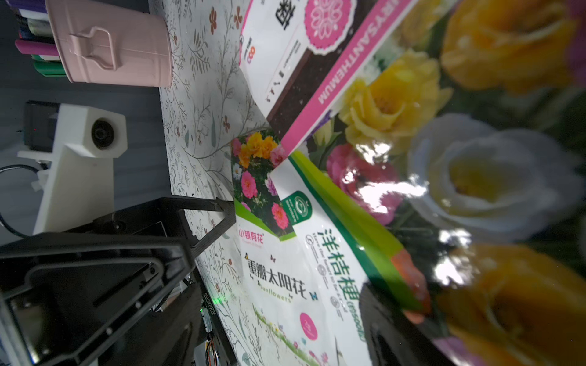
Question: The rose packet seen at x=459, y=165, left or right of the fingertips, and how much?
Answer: Right 5.0 centimeters.

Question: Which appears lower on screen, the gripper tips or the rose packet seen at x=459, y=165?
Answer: The gripper tips.

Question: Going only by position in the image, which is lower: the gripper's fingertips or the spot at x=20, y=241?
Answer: The gripper's fingertips.

